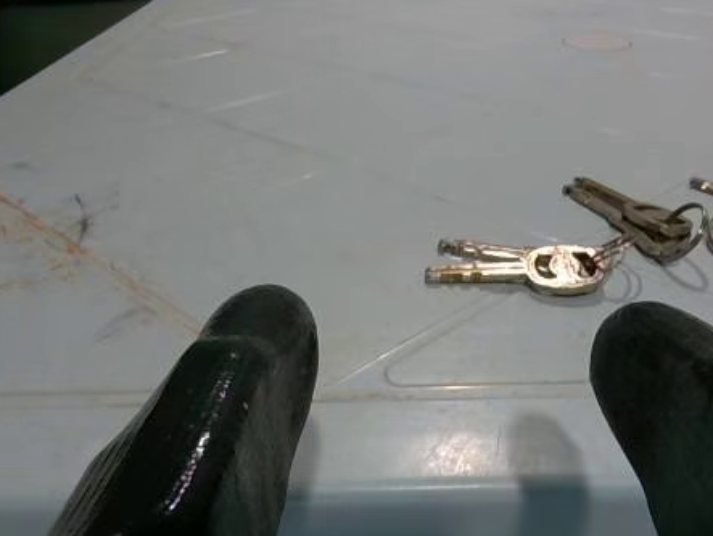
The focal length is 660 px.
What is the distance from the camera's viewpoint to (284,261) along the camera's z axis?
9.28 inches

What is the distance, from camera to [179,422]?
0.223ft

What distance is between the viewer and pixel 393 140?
329mm

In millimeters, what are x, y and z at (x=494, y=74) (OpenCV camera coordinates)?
(91, -127, 424)

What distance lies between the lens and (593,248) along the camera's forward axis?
22.4 cm

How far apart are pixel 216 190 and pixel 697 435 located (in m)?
0.244

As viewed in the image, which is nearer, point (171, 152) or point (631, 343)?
point (631, 343)

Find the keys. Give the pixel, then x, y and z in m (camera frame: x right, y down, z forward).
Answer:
(646, 226), at (0.107, -0.015, 0.234)

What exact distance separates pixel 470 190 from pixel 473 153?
0.135ft

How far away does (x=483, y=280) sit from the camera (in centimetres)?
21.7

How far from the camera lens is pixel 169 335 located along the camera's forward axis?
0.670ft

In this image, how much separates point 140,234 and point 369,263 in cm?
9.2

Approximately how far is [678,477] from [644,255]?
0.165m

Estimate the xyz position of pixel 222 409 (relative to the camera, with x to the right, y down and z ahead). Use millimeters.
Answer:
(-14, 15, 70)

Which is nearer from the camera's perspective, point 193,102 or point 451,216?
point 451,216

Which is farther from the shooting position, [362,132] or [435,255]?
[362,132]

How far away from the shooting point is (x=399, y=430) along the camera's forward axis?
16.6 centimetres

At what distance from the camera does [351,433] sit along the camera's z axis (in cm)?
16.6
